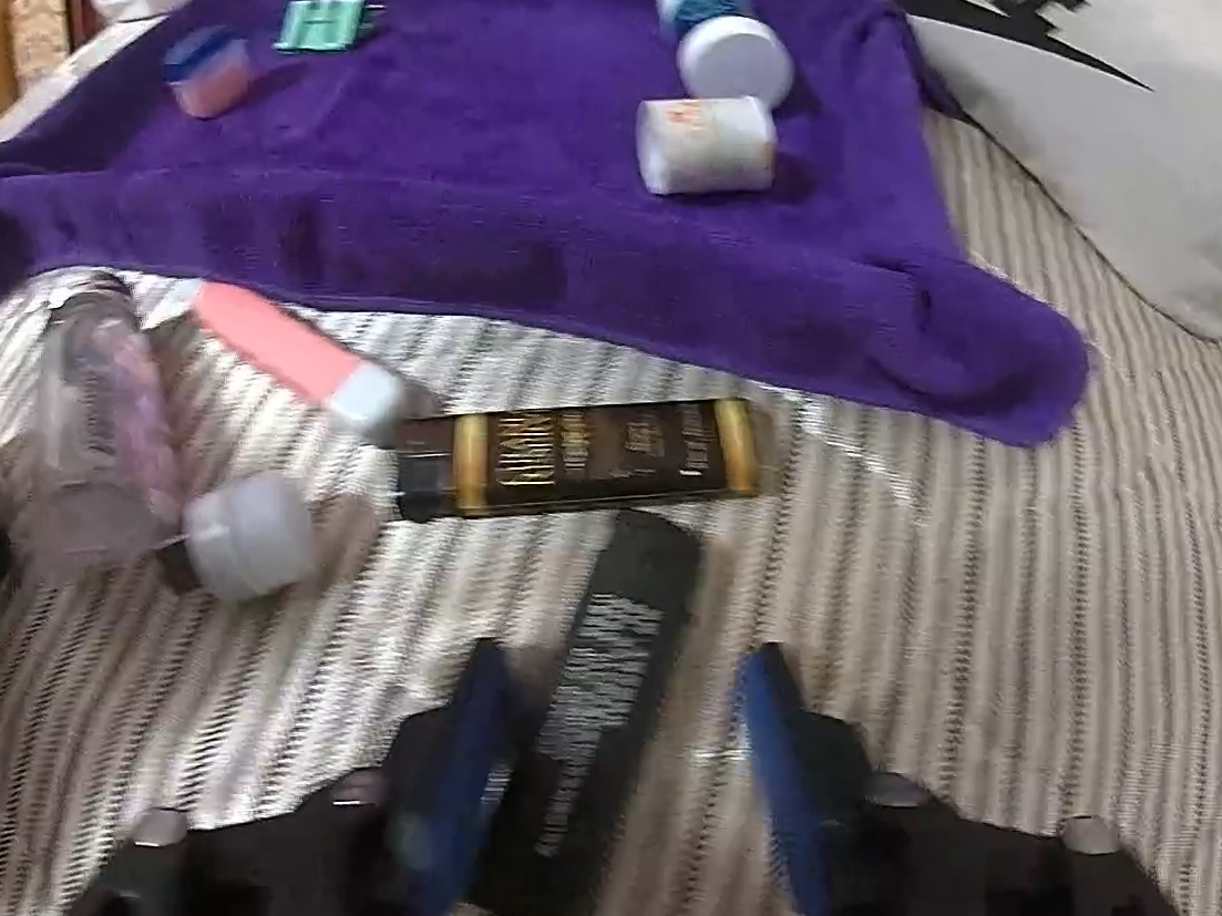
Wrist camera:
1. To slide the pink tube @ (291, 357) away from the centre of the photo, which side of it should you push on, right or left?
right
2. Would you be wrong to say the pink tube @ (291, 357) is in neither the centre nor the left of the picture?
yes
